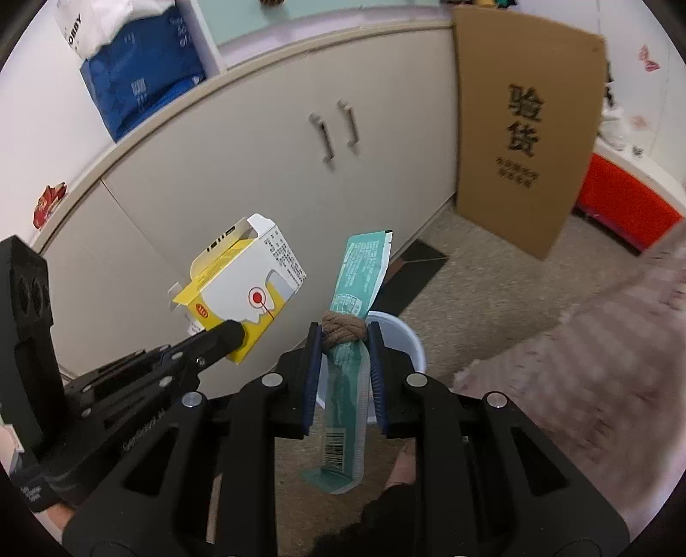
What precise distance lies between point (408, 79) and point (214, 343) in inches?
26.36

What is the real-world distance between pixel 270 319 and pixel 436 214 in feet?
3.195

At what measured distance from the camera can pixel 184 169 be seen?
1.045 ft

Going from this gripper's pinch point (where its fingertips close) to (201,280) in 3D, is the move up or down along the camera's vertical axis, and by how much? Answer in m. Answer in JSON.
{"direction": "up", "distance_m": 0.026}

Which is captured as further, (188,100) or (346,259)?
(188,100)

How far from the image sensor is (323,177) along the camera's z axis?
51.8 centimetres

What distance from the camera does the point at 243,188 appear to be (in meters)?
0.410

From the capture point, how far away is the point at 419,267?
0.933 metres

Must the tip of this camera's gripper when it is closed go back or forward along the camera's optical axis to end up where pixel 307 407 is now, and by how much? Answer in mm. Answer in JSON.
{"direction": "back", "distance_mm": 58}

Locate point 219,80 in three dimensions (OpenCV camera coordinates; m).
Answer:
(-0.180, -0.263, 0.280)

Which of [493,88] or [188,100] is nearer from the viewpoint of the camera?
[188,100]

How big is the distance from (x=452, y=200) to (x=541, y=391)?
100.5 cm

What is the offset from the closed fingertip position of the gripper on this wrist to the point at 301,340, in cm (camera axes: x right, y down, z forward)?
(-13.3, 19.5, 63.7)

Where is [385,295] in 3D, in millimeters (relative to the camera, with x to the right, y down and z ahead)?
(138, 108, 899)

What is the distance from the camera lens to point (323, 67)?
375 mm

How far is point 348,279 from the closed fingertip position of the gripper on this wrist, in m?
0.034

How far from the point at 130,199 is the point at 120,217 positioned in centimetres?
3.1

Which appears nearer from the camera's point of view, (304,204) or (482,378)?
(482,378)

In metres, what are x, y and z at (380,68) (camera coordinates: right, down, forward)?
(0.075, -0.420, 0.451)

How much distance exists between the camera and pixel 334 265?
2.281ft

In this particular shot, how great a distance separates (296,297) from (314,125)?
1.338ft

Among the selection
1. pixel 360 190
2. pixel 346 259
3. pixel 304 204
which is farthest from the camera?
pixel 360 190

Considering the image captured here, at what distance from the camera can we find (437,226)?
3.370 feet

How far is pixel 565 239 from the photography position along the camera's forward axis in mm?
830

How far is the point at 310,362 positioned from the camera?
0.089 m

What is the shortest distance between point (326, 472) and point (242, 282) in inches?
4.96

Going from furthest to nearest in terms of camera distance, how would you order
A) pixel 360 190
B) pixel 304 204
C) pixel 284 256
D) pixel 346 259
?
pixel 360 190, pixel 304 204, pixel 284 256, pixel 346 259
